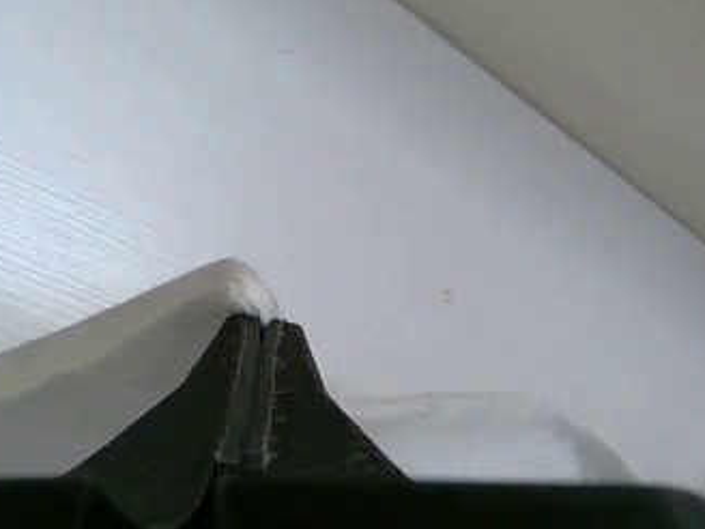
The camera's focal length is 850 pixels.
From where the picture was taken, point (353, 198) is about 0.535 metres away.
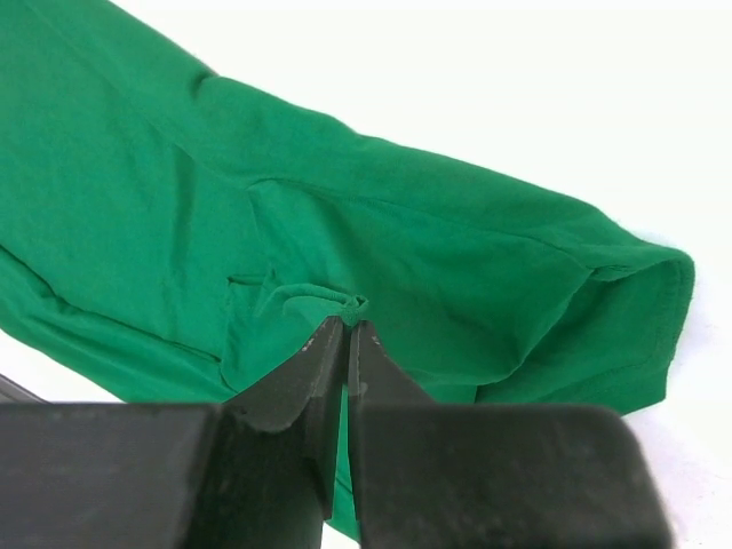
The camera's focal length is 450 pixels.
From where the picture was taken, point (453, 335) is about 0.241 metres away.
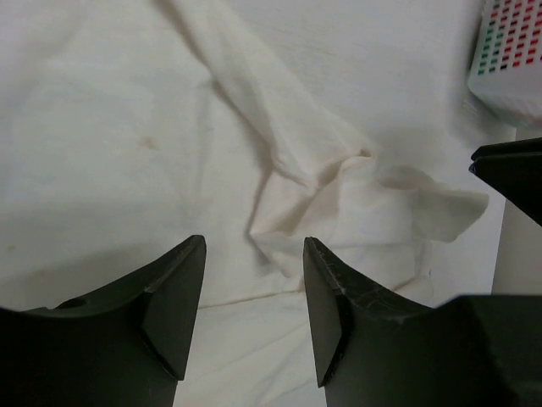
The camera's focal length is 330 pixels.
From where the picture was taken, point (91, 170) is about 0.183 metres away.
